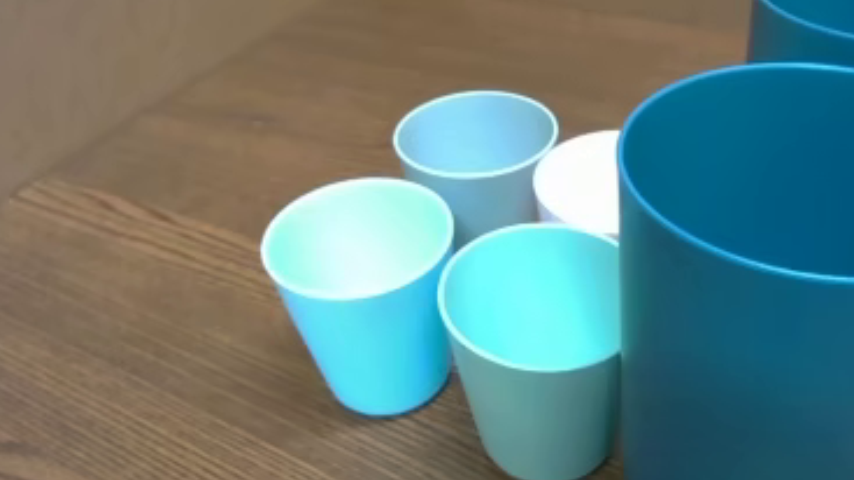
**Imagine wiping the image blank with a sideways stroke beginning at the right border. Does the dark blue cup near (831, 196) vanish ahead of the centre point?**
yes

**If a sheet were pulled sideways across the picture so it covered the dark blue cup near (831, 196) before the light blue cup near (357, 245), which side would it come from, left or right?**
right

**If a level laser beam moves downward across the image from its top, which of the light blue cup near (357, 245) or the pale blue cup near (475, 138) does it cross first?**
the pale blue cup

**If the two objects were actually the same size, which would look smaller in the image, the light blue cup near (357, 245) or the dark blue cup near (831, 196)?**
the light blue cup

